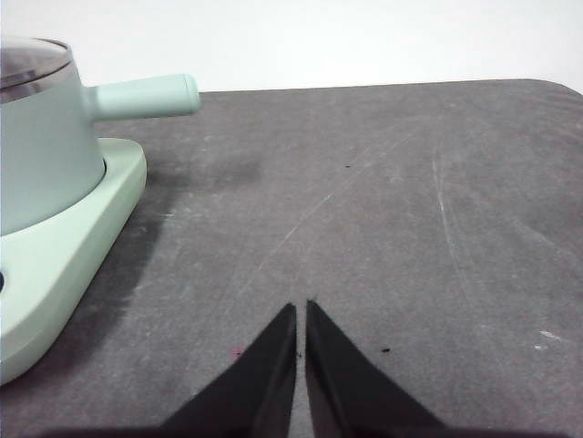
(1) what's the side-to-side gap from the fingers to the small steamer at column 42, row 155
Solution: left: 16.6 cm
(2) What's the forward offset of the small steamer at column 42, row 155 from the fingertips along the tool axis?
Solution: 15.9 cm
